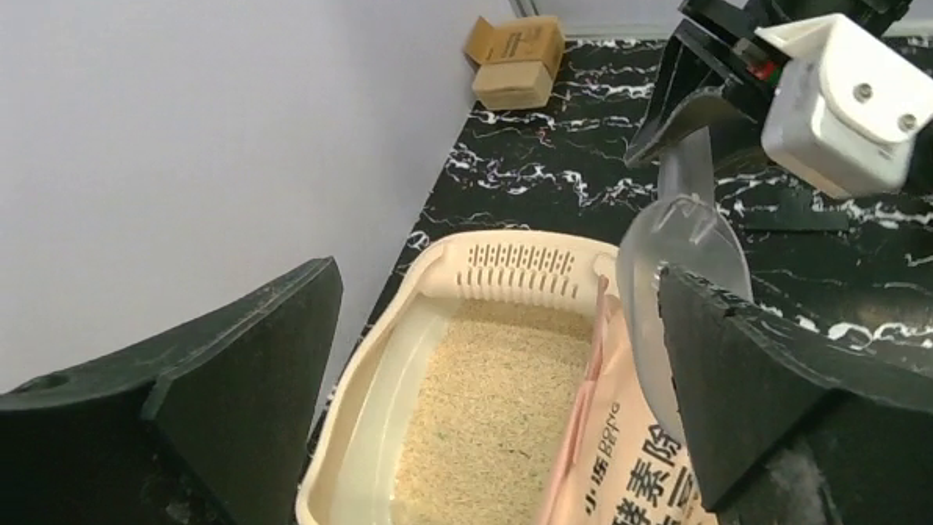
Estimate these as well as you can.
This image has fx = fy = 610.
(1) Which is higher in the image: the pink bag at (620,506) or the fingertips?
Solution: The fingertips
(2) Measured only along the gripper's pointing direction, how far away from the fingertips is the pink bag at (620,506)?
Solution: 1.7 cm
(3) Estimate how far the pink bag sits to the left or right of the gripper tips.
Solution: Right 7.5 cm
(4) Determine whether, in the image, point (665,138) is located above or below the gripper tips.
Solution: Above
